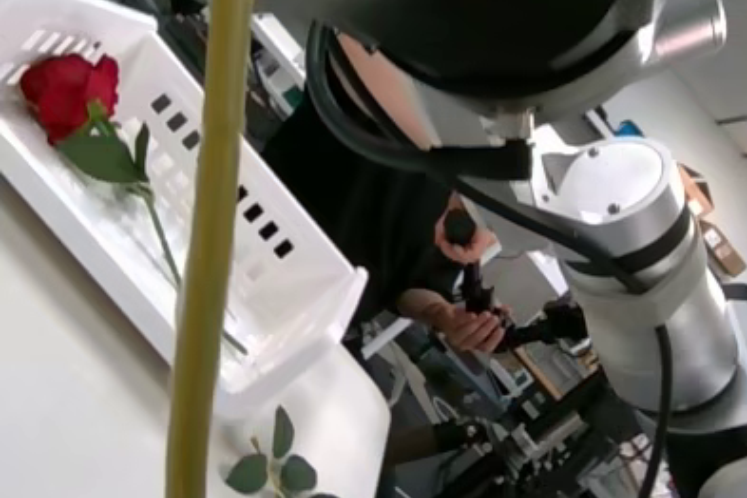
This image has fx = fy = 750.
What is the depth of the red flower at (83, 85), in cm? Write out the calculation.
Physical span ≈ 7.9 cm
Edges: (33, 109), (117, 69)
Span in pixels = √((117 − 33)² + (109 − 69)²) = 93 px
Depth = focal length × physical span / span in pixels = 750 × 7.9 / 93 = 63.7 cm
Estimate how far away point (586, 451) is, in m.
0.918
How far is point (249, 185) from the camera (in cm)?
79.5
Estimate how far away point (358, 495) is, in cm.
71.0
